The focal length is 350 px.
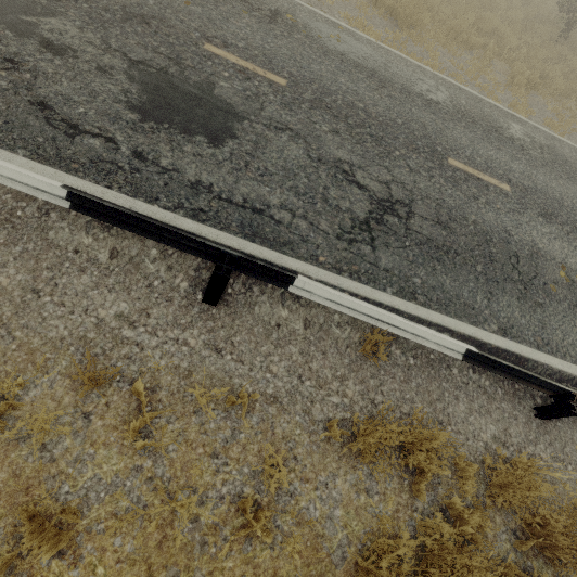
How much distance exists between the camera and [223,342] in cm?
401

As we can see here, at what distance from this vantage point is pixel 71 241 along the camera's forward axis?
391cm

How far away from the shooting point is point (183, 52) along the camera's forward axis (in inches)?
225

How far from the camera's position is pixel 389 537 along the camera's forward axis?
3.68m

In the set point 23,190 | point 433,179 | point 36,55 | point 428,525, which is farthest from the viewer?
point 433,179

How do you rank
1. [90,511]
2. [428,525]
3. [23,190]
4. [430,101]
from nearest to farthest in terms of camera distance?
[90,511] < [23,190] < [428,525] < [430,101]

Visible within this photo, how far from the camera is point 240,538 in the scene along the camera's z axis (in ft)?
10.6

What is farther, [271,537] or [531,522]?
[531,522]

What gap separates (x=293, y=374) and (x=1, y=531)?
2911 mm

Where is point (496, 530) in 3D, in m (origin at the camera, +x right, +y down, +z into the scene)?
(2.43, 2.85, 4.13)

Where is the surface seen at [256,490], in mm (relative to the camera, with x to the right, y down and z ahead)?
(-323, 2023, 3438)

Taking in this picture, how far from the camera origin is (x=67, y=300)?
3.62 meters

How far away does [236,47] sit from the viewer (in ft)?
20.7

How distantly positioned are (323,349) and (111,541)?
284 cm

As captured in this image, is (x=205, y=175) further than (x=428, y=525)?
Yes

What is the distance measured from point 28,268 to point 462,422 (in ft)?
18.2

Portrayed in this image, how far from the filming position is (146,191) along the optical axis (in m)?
4.37

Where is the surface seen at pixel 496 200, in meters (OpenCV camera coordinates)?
(4.05, -1.72, 6.94)

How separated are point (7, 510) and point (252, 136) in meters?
5.24

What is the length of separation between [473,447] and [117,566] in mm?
4186

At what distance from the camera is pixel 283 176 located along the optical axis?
5.27 metres

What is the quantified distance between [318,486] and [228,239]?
306 centimetres
